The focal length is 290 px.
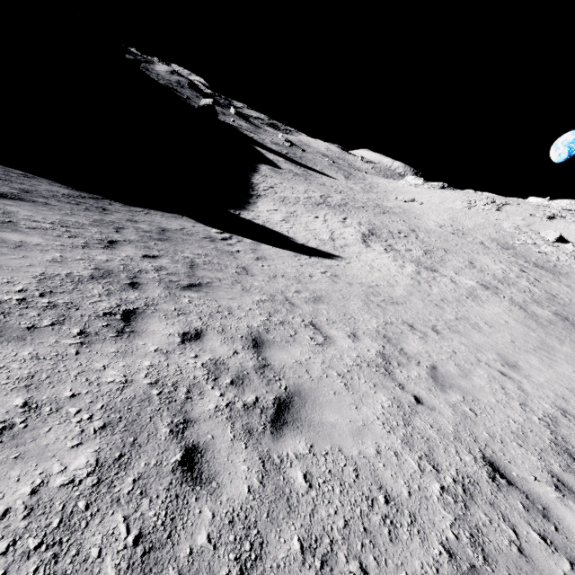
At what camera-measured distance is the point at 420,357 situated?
7160mm

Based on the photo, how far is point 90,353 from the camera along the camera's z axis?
11.2 ft

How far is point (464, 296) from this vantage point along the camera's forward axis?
15547 millimetres

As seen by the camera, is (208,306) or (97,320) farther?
(208,306)

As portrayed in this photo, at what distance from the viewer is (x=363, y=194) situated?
169ft

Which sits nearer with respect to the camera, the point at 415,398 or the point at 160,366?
the point at 160,366

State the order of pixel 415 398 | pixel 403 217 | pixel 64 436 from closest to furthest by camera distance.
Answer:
pixel 64 436
pixel 415 398
pixel 403 217

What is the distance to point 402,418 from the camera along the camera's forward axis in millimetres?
4398

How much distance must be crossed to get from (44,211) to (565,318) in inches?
922

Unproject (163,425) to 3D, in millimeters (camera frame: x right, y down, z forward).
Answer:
(-1211, 1352, 2818)

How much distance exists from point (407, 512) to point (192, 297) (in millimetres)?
5125

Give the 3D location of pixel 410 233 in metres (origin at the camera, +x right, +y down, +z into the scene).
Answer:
(12.42, -5.51, 29.12)

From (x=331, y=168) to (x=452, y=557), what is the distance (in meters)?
74.8

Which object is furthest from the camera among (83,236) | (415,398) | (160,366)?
(83,236)

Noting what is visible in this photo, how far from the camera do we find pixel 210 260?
9859 mm

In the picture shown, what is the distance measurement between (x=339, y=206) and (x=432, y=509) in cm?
3287

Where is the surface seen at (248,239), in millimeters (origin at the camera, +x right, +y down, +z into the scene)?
(-2140, -2632, 15742)

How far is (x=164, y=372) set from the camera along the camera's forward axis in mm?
3582

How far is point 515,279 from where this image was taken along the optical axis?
2138 cm

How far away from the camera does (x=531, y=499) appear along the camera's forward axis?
3.63 metres

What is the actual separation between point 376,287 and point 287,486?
11.8 m

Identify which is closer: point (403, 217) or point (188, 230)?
point (188, 230)

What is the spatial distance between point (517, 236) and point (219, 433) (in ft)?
160
